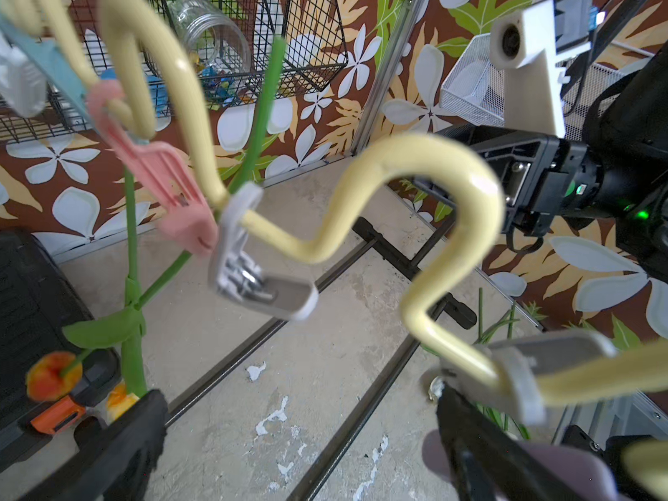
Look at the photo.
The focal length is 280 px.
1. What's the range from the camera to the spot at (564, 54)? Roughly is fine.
0.20 metres
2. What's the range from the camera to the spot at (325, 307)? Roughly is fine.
0.53 metres
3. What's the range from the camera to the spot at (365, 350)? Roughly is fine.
0.51 metres
